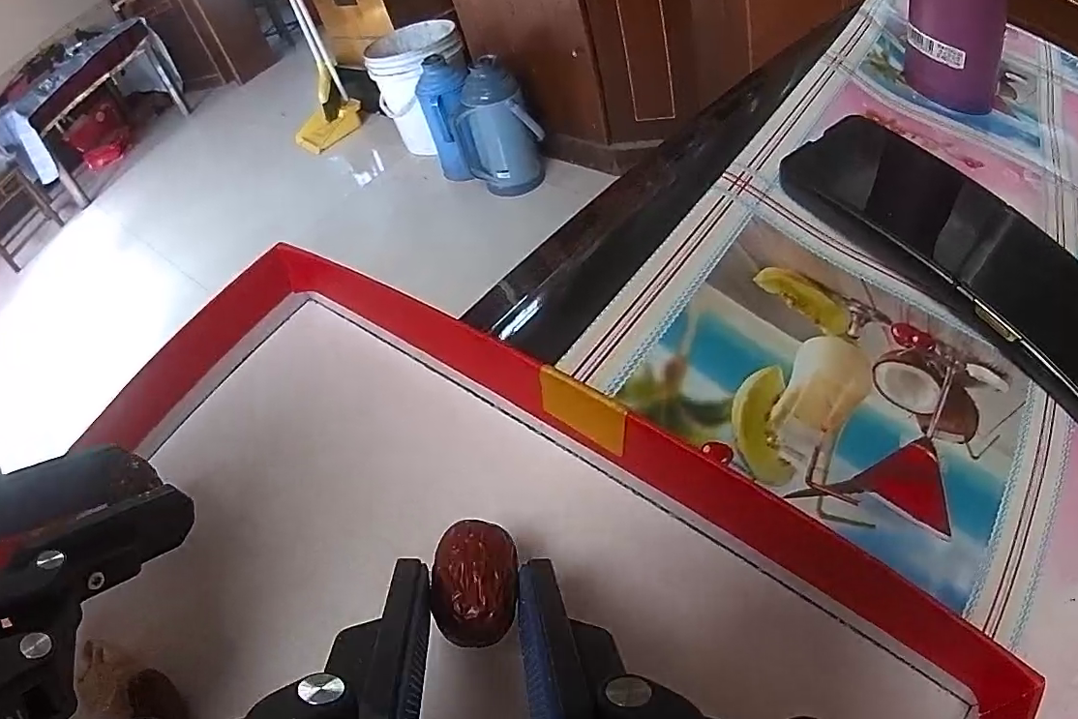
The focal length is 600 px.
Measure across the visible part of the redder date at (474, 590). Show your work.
True span ≈ 2.6 cm
Opposite edges: (473, 647), (476, 520)
Span in the image = √((476 − 473)² + (647 − 520)²) = 127 px
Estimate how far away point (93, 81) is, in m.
2.337
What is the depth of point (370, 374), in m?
0.190
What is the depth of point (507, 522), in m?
0.149
